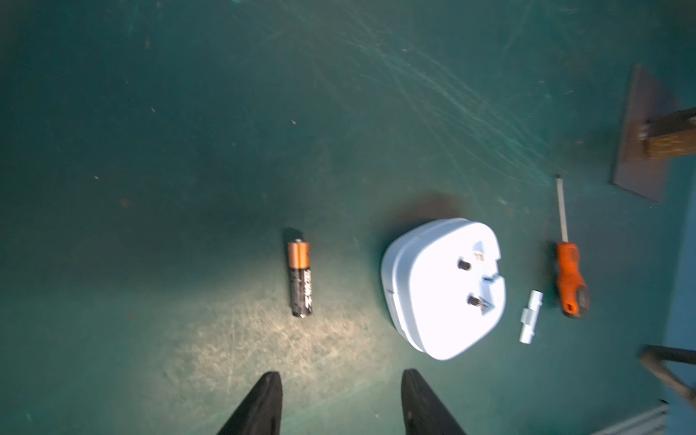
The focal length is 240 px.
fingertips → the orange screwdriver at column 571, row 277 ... 30 cm
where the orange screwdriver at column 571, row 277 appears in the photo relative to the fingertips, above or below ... above
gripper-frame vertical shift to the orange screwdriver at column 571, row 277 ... down 7 cm
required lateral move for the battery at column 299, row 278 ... left
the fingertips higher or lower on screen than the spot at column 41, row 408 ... higher
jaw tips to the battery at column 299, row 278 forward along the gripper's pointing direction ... 7 cm
